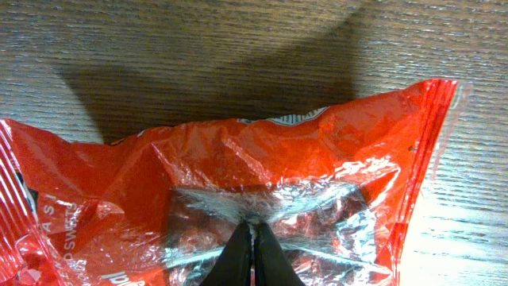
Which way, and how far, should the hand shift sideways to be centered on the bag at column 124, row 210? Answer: left: 4.1 cm
